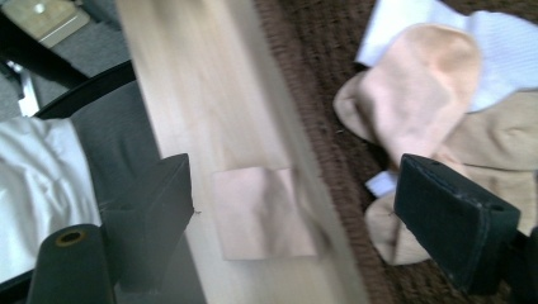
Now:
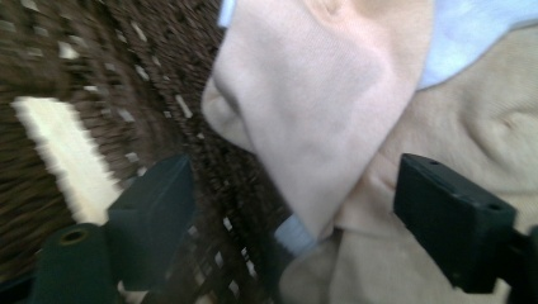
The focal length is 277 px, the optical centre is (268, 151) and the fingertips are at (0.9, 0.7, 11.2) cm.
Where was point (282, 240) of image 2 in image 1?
[370, 187]
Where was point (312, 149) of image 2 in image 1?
[415, 131]
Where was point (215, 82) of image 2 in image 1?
[351, 90]
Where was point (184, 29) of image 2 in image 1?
[327, 58]
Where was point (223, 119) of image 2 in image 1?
[348, 112]
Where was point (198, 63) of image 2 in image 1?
[333, 79]
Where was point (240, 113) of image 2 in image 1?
[368, 109]
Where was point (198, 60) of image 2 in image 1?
[333, 77]
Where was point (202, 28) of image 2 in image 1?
[339, 60]
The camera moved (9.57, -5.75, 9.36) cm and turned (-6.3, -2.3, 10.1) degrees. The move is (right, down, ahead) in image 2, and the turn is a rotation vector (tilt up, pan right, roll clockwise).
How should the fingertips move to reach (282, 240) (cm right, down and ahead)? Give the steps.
In image 1: (370, 187)
Lens distortion: small
Without the rotation = (370, 187) rotated by (6.3, 2.3, -10.1) degrees = (384, 137)
Shift in y = 137 - 240 = -103 px
Pixels from centre = 137 - 151 = -14 px
Depth = (focal length * move down - pixels from centre * move ahead) / shift = (277 * (-5.75) - (-14) * 9.36) / (-103) = (-1592.75 - (-131.04)) / (-103) = -1461.71 / (-103) = 14.2 cm
Right of the camera = (x - centre x) * depth / focal length = (282 - 268) * 14.2 / 277 = 0.7 cm
Down from the camera = (y - centre y) * depth / focal length = (240 - 151) * 14.2 / 277 = 4.6 cm
Offset = (right, down, depth) - fingertips = (0.7, 4.6, 14.2) - (0.9, 0.7, 11.2) = (-0.2, 3.9, 3.0) cm
Is that point where the fingertips would close? no
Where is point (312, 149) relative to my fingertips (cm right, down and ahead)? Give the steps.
In image 1: (415, 131)
Lens distortion: small
Without the rotation = (415, 131) rotated by (6.3, 2.3, -10.1) degrees = (424, 72)
Shift in x = 424 - 312 = 112 px
Pixels from centre = 424 - 268 = 156 px
Depth = (focal length * move right - pixels from centre * move ahead) / shift = (277 * 9.57 - 156 * 9.36) / 112 = (2650.89 - 1460.16) / 112 = 1190.73 / 112 = 10.6 cm
Right of the camera = (x - centre x) * depth / focal length = (312 - 268) * 10.6 / 277 = 1.7 cm
Down from the camera = (y - centre y) * depth / focal length = (149 - 151) * 10.6 / 277 = -0.1 cm
Offset = (right, down, depth) - fingertips = (1.7, -0.1, 10.6) - (0.9, 0.7, 11.2) = (0.8, -0.8, -0.6) cm
Is that point where the fingertips would close? yes
